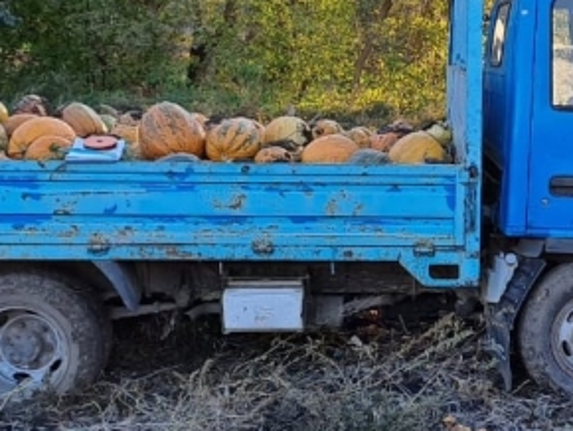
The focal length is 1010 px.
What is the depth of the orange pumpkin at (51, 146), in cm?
513.3
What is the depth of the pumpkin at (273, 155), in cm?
515.6
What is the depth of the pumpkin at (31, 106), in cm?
625.2
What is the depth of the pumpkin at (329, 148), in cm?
524.2
